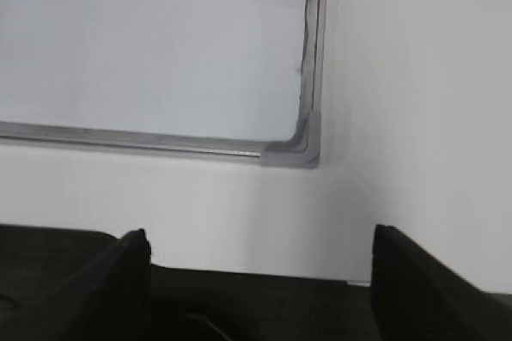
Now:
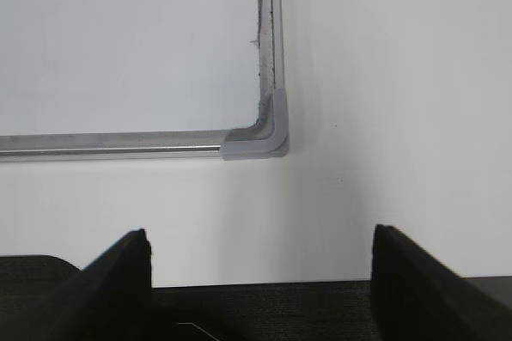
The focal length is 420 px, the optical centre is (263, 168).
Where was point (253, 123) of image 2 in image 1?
[290, 137]
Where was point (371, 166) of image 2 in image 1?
[388, 186]
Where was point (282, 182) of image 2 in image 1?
[309, 191]
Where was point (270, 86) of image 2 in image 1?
[308, 108]
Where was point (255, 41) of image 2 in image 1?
[298, 69]
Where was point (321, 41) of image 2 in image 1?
[356, 74]
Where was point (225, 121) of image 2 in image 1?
[266, 134]
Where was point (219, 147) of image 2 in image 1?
[259, 155]
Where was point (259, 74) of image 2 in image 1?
[299, 96]
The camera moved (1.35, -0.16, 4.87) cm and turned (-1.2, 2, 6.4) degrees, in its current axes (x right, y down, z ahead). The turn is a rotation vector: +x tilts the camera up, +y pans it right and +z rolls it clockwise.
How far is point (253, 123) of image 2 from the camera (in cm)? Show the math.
In image 1: (290, 137)
Lens distortion: small
With the camera's turn undone = (290, 137) rotated by (1.2, -2, -6.4) degrees = (271, 126)
Disparity in x = 271 - 253 = 18 px
Pixels from centre = 271 - 263 = 8 px
Depth = (focal length · move right - pixels from centre · move ahead) / disparity = (420 · 1.35 - 8 · 4.87) / 18 = (567 - 38.96) / 18 = 528.04 / 18 = 29.3 cm
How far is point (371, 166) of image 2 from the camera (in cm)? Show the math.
In image 1: (388, 186)
Lens distortion: small
With the camera's turn undone = (388, 186) rotated by (1.2, -2, -6.4) degrees = (373, 164)
Disparity in x = 373 - 371 = 2 px, too small to triangulate
Depth ≈ 29.5 cm
